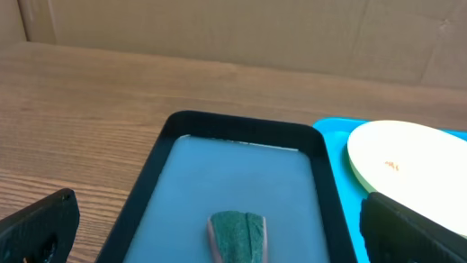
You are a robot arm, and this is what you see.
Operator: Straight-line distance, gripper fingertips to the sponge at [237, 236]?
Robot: It measures 0.161 m.
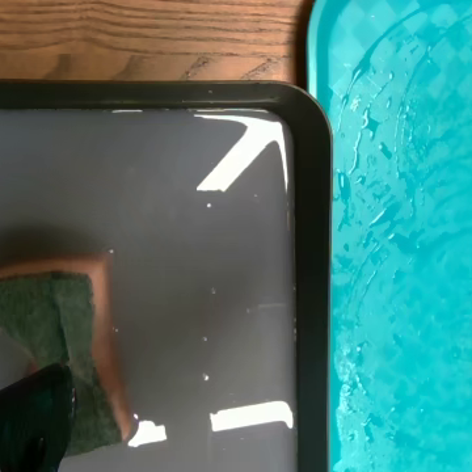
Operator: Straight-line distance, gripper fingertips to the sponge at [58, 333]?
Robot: It measures 0.131 m.
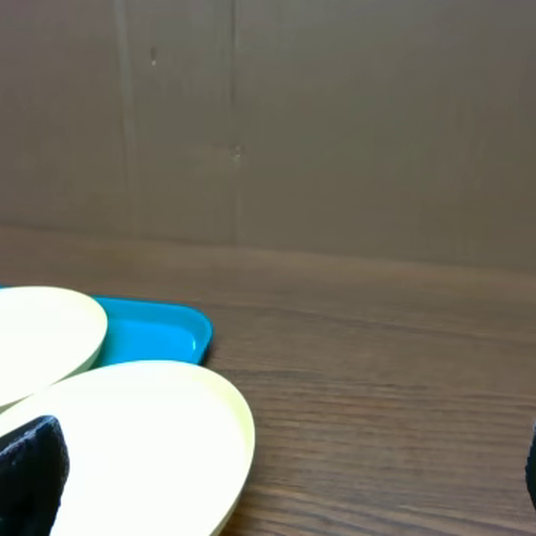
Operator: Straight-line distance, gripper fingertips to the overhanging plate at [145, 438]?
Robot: It measures 0.267 m.
